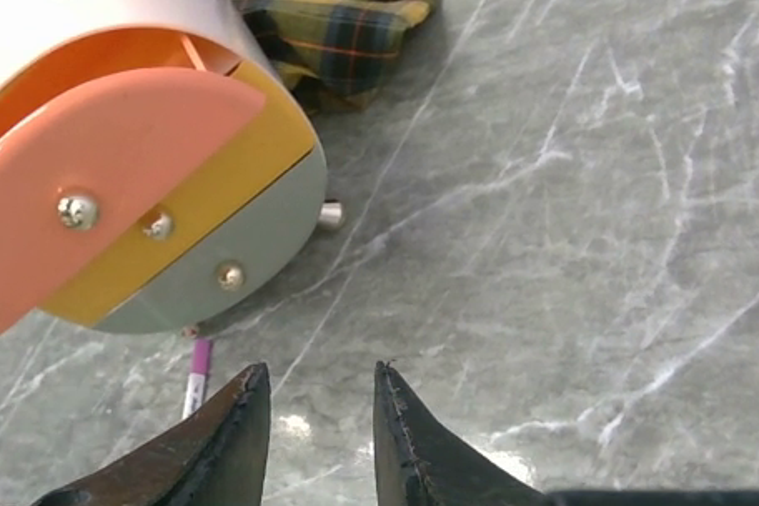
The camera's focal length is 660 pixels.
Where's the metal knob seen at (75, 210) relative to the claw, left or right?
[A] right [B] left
B

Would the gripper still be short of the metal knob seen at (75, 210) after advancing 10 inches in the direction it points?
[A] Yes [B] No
B

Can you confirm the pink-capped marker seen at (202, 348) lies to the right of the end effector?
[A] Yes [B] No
B

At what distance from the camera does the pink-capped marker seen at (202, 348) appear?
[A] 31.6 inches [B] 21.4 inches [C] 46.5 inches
B

